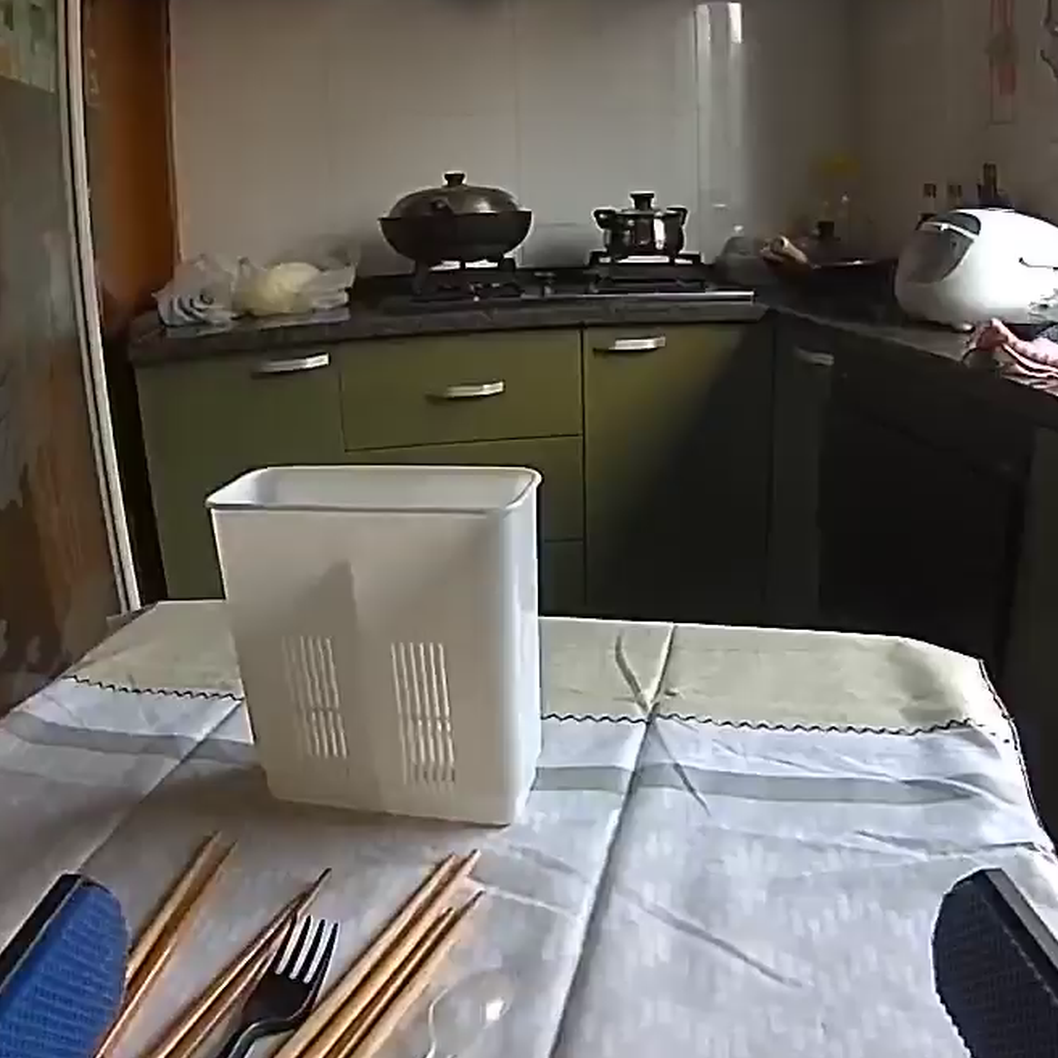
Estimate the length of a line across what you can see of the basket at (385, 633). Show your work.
Actual span ≈ 16.5 cm
Opposite edges: (374, 465), (376, 810)
Apparent span = √((376 − 374)² + (810 − 465)²) = 345 px
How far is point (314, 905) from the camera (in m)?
0.411
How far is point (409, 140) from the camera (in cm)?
215.5
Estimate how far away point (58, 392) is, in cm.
144.2
